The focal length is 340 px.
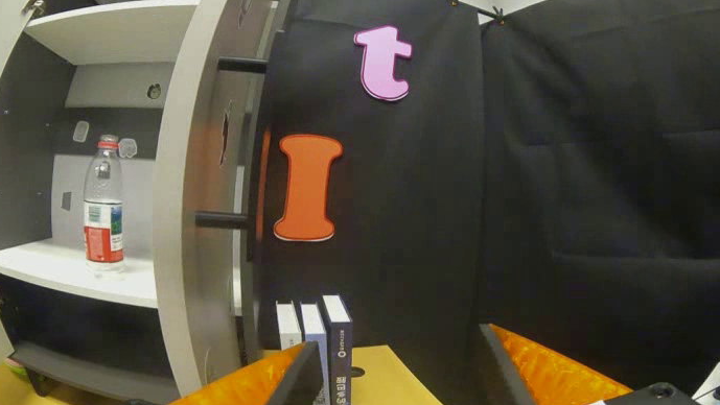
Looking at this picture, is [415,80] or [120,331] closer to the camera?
[120,331]

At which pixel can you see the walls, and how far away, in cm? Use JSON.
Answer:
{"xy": [637, 159], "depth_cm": 64.5}

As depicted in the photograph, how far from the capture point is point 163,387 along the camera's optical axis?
1.427 ft

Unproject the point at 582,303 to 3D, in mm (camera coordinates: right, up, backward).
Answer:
(626, -332, -755)

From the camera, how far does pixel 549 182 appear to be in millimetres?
910

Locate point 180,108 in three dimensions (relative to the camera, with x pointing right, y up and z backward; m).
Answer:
(-0.094, 0.055, -0.148)

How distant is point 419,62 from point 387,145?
381 millimetres

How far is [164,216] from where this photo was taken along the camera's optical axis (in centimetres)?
14.9

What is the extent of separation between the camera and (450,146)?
111.4 centimetres

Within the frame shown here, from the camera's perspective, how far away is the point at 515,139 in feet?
3.38

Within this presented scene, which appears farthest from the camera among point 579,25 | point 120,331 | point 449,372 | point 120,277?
point 449,372

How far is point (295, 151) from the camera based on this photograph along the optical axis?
3.100 ft

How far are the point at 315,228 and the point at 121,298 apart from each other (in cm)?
66.0

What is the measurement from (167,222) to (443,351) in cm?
123.8

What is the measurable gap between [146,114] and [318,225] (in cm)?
60.1

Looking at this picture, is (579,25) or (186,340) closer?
(186,340)

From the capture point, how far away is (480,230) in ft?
3.78

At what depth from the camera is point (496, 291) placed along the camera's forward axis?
104.8cm
